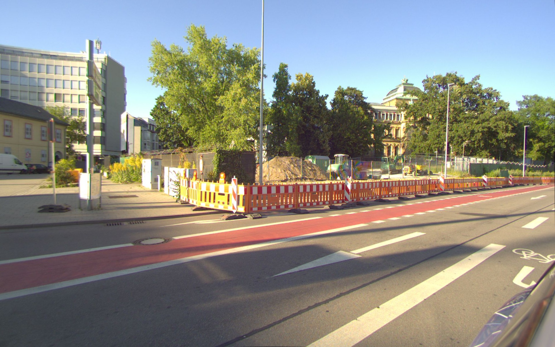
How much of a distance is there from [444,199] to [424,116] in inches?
2652

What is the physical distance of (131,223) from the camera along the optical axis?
8423 mm

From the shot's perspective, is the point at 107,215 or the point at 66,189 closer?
the point at 107,215

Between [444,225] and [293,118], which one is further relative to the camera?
[293,118]

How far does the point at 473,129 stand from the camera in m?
58.7

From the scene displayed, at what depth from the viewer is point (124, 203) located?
38.2ft

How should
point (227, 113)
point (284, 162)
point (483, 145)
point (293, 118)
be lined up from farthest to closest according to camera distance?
1. point (483, 145)
2. point (293, 118)
3. point (227, 113)
4. point (284, 162)

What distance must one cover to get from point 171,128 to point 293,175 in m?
29.9

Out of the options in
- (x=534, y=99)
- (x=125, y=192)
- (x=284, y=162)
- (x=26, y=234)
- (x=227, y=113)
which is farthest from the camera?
(x=534, y=99)

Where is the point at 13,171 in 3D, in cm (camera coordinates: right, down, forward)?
(-3348, 20, 3690)

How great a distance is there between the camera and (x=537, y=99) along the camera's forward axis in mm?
77773

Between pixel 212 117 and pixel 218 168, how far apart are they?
29.4 meters

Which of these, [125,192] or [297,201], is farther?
[125,192]

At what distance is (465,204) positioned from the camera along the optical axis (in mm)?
13063

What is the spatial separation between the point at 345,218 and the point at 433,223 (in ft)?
8.14

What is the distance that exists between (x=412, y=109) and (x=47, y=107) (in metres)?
82.6

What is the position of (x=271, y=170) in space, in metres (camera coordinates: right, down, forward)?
(-0.21, 0.01, 23.96)

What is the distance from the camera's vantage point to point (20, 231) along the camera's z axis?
7.15 m

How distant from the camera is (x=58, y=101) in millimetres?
69134

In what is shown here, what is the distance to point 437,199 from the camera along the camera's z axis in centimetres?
1555

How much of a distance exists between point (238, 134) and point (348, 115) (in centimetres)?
2377

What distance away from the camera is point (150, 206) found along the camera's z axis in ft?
36.2

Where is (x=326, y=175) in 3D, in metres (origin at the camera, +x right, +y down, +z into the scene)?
(4.85, 0.50, 26.56)
